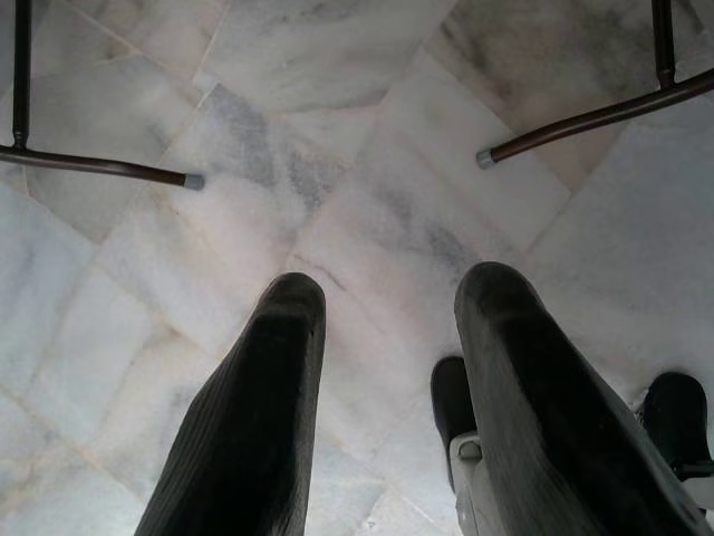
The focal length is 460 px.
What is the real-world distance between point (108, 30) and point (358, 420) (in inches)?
31.36

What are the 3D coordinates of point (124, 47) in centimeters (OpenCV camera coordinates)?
(-41.0, -39.0, 81.5)

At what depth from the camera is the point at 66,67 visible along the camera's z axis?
2.741 feet

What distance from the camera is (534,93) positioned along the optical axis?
68.3cm

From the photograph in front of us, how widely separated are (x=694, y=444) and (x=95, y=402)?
851 mm

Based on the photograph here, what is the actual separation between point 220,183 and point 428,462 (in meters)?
0.53

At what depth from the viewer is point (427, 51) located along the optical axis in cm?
71.1

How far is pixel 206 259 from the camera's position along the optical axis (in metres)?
0.73

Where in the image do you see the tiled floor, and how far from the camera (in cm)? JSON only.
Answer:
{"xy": [369, 168], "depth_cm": 70.9}

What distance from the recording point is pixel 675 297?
63.4cm

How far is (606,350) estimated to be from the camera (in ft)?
2.11

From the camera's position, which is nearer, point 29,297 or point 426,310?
point 426,310

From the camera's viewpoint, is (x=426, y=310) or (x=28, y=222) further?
(x=28, y=222)

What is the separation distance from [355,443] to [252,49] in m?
0.64

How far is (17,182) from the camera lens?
0.81m

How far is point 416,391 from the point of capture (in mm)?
672

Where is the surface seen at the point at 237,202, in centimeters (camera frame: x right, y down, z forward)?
(-19.2, -10.6, 73.6)
